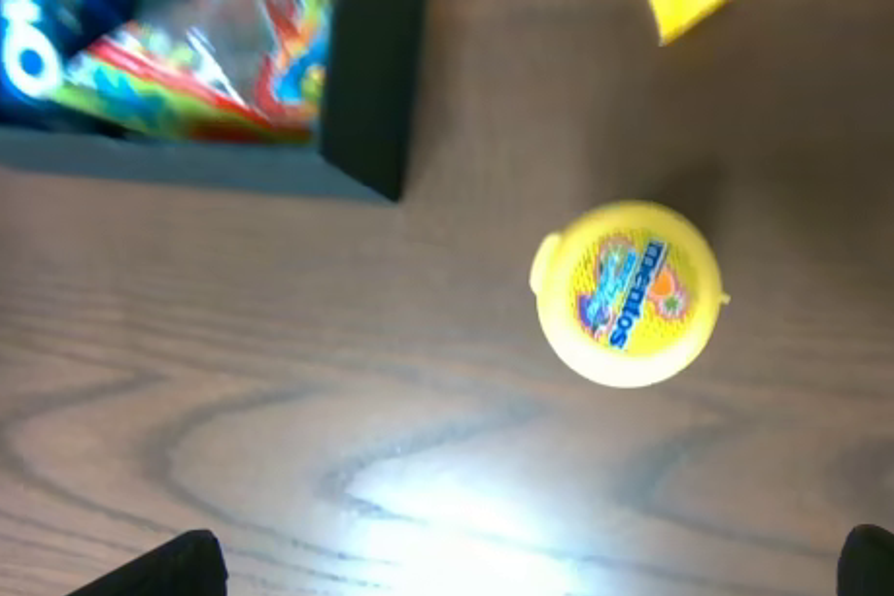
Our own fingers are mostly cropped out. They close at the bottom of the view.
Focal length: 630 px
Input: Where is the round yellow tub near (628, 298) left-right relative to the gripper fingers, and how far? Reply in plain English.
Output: To line the gripper up with the round yellow tub near (628, 298), it needs to move 31mm to the right.
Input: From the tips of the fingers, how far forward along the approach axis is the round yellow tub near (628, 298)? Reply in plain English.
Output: The round yellow tub near (628, 298) lies ahead of the gripper tips, along the gripper axis, by 103mm.
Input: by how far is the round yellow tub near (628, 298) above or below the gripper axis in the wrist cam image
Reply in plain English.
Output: The gripper's vertical error to the round yellow tub near (628, 298), expressed in its own frame, is 7mm up.
